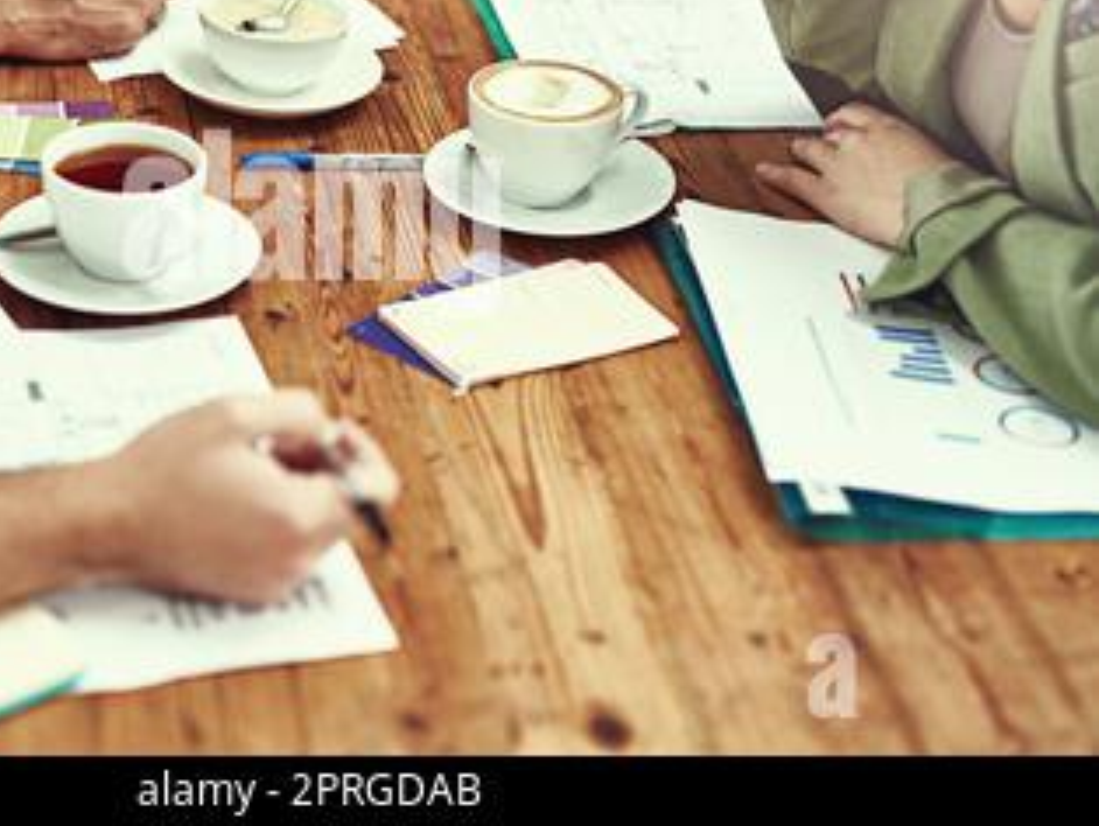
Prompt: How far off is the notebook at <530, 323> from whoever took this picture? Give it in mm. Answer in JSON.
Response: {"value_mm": 1683}

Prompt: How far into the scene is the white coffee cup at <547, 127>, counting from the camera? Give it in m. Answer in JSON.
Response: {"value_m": 1.737}

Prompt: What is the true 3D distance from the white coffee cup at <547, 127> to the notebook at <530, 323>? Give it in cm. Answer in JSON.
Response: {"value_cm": 12.5}

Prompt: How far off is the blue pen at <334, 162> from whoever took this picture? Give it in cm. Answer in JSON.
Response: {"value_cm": 184.3}

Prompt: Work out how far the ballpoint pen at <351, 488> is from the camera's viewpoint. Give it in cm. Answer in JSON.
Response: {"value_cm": 147.3}

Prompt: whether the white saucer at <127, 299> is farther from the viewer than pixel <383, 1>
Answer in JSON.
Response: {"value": false}

